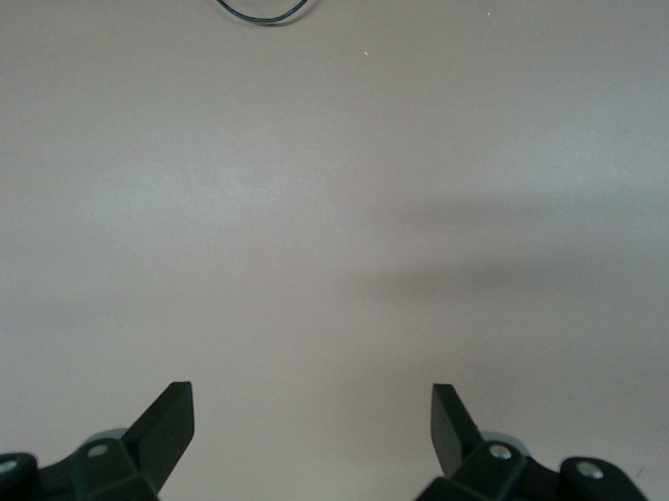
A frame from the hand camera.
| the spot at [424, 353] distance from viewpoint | 22.5 in |
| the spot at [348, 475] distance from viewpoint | 23.6 in |
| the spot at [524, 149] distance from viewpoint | 20.8 in |
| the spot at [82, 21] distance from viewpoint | 21.2 in |
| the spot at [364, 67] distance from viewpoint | 20.8 in |
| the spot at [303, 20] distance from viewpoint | 20.8 in |
